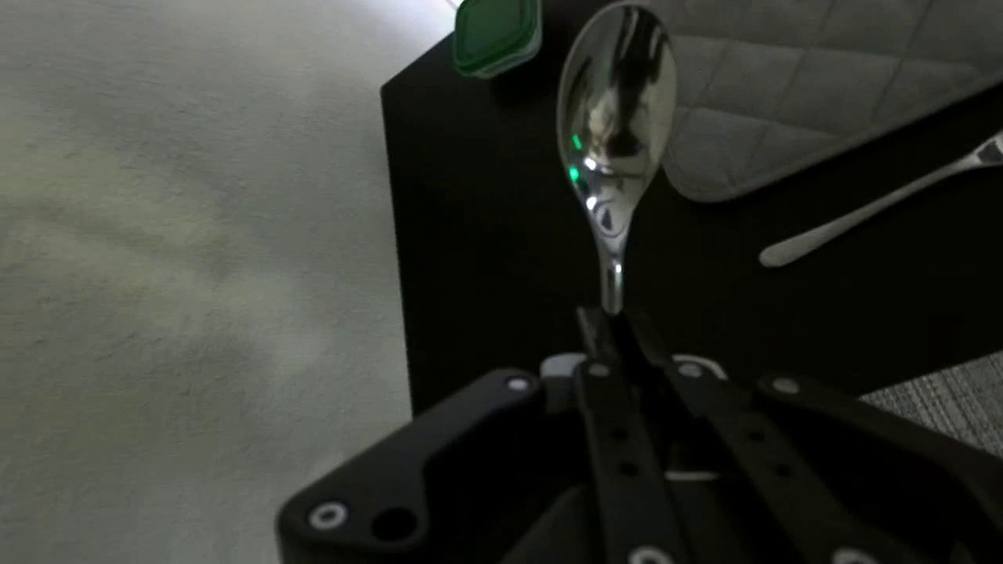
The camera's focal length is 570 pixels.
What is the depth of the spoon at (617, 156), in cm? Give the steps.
Physical size: about 3.0 cm
Endpoints: (558, 145), (660, 164)
Size in the image = sqrt((660 - 558)^2 + (164 - 145)^2) = 104 px
Depth = focal length * physical size / size in the image = 570 * 3.0 / 104 = 16.4 cm
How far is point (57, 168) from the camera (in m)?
0.323
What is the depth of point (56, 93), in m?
0.340
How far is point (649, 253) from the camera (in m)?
0.396
